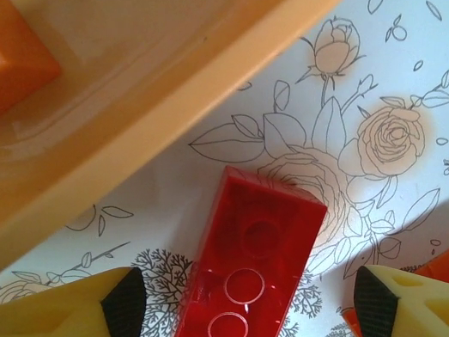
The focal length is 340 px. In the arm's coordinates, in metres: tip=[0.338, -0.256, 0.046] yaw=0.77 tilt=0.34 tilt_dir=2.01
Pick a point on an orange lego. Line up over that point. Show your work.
Orange lego: at (9, 62)
Spot straight below the gripper: (246, 268)
Offset right in the image ≈ -0.057 m
Offset up in the image ≈ 0.061 m
Image right, in the arm's axes = (cos(yaw), sin(yaw)) = (cos(0.77), sin(0.77)) = (0.718, 0.696)
Image up, in the arm's axes = (-sin(yaw), cos(yaw)) = (-0.696, 0.718)
Move = offset right × image right + offset up × image up = -0.057 × (0.718, 0.696) + 0.061 × (-0.696, 0.718) = (-0.083, 0.004) m
New position = tip + move = (0.338, -0.256) + (-0.083, 0.004) = (0.255, -0.252) m
Length of the move = √((-0.083)² + 0.004²) = 0.083 m
Lined up before the move (within 0.02 m)? 0.083 ≥ 0.02, so no
